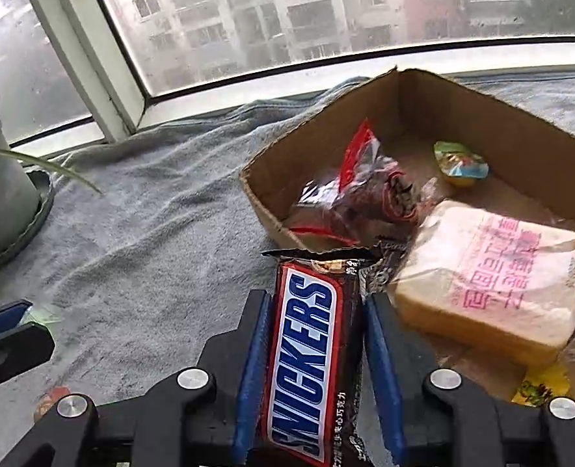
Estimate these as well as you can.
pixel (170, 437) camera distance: 64 millimeters
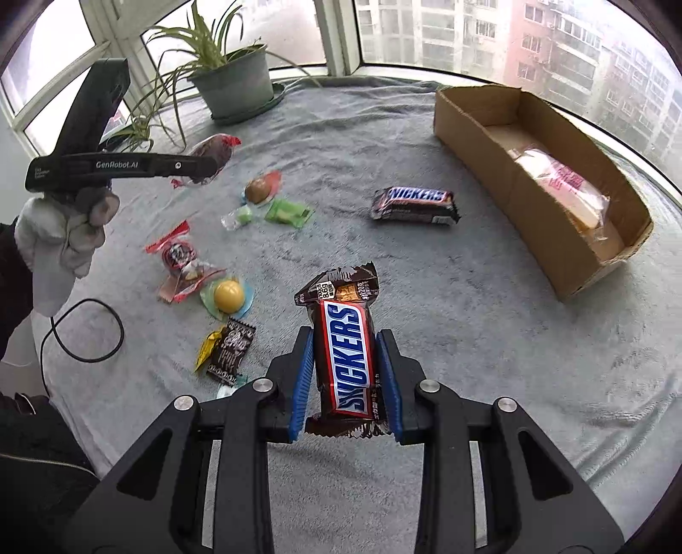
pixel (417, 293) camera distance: 189 millimeters
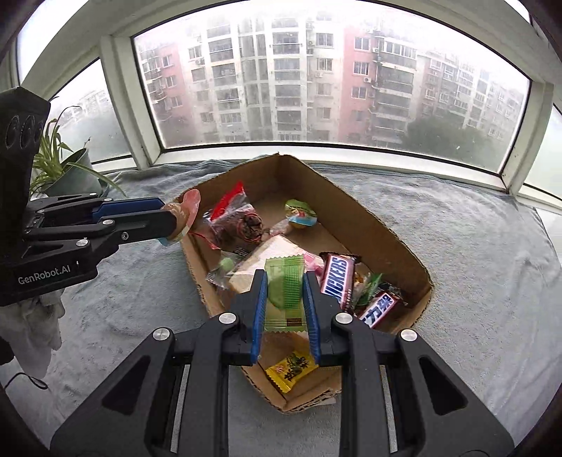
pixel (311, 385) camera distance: 149 millimeters
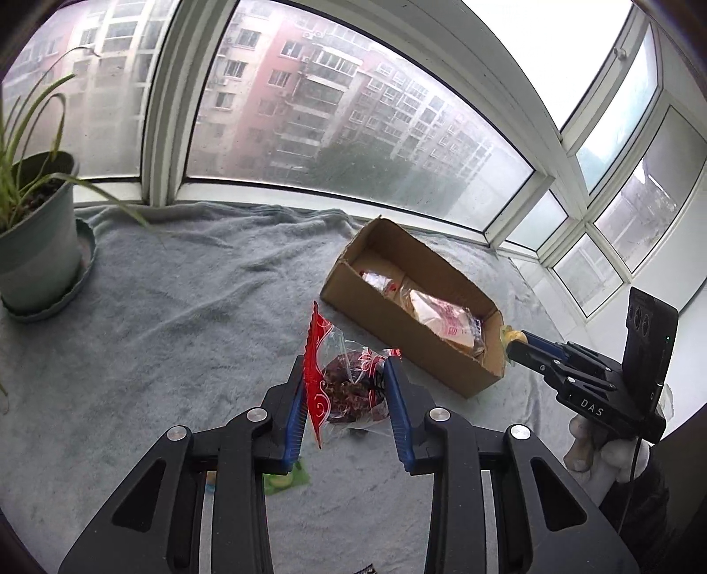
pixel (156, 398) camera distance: 170 millimeters
